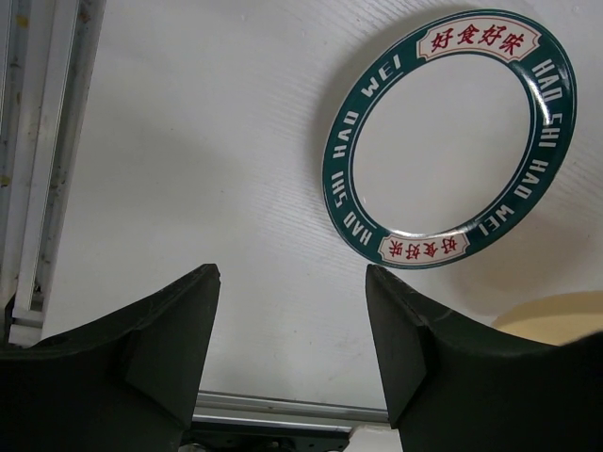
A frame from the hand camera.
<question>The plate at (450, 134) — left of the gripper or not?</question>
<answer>No</answer>
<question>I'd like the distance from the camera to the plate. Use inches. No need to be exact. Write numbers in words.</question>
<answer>Ten inches</answer>
